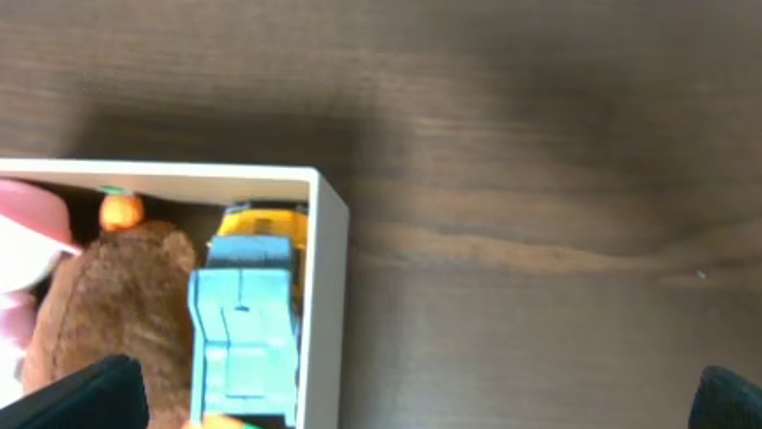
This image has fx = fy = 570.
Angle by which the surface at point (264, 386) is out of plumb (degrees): 85
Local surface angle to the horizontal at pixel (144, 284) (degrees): 45
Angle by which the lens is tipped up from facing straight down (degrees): 10
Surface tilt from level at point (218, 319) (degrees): 32
